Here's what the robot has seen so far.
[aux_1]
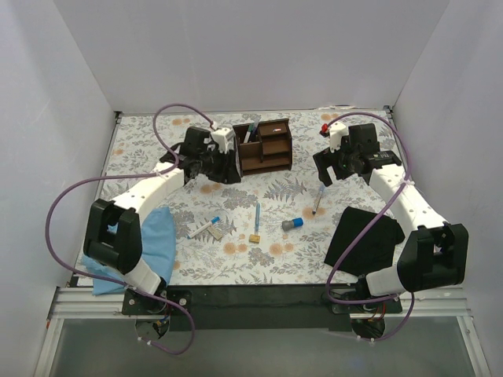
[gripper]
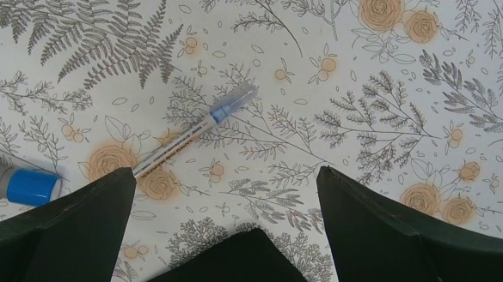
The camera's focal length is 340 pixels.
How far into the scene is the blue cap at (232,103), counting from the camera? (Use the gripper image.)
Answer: 27.8 cm
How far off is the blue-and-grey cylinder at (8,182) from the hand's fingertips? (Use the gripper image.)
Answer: 19.7 cm
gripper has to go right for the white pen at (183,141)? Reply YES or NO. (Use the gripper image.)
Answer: NO
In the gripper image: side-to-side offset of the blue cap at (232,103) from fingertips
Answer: right 0.4 cm
